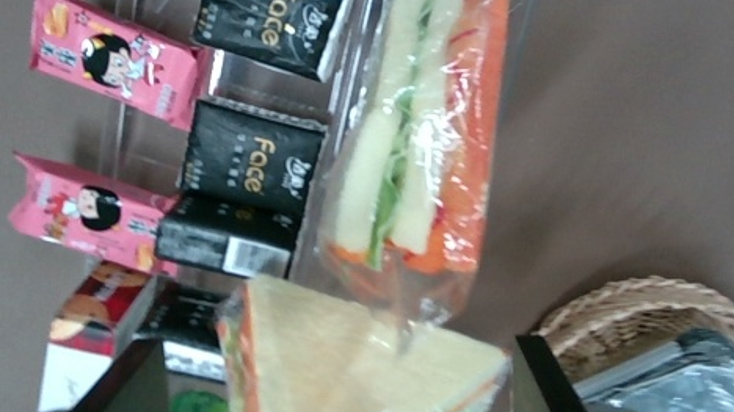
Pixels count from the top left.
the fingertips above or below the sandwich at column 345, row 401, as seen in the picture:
above
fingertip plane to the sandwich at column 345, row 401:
0.09 m
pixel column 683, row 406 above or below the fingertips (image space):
below
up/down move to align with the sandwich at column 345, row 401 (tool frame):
down by 0.07 m
